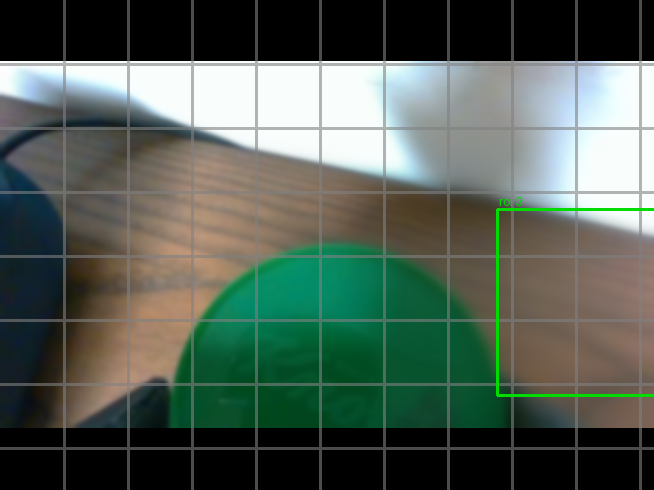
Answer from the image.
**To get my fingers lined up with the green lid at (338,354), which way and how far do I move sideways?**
right 0.3cm

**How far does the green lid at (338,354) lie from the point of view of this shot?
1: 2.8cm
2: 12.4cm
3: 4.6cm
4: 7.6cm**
4

